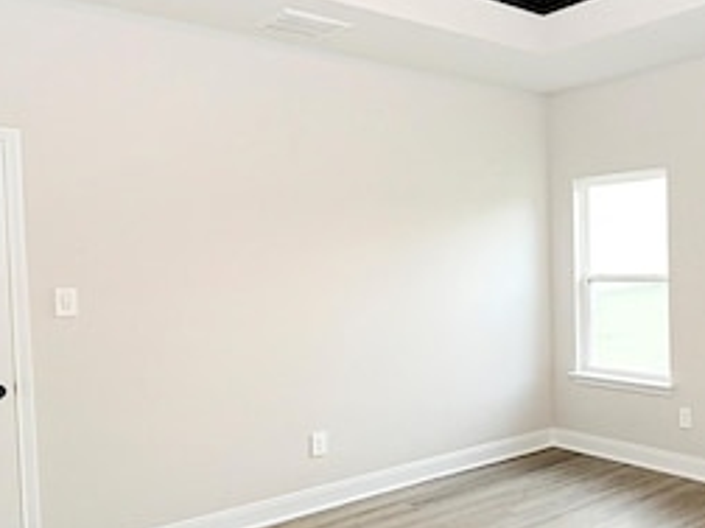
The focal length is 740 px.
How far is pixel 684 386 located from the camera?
449 cm

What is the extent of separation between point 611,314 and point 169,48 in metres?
3.29

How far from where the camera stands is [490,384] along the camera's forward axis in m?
5.25

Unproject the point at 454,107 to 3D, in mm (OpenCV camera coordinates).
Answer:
(738, -1083, 5131)

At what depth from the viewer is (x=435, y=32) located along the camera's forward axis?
163 inches

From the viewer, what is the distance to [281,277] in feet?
14.9

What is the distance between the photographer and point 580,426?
5.32 m

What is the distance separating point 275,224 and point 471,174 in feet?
4.80

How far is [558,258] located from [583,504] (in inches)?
79.5

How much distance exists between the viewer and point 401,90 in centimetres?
491

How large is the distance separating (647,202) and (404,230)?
1711 mm

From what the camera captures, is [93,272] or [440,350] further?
[440,350]

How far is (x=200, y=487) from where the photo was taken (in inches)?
169

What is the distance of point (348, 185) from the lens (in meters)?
4.73

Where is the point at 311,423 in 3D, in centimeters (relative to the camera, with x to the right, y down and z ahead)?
(-18, 94, 460)

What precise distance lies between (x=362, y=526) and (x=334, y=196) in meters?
1.92

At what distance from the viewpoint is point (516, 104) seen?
5396 mm

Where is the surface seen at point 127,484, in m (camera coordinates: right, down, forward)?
(-1.03, 1.10, 4.13)

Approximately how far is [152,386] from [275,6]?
2.01 metres

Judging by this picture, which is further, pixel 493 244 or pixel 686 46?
pixel 493 244

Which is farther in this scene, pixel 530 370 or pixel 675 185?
pixel 530 370
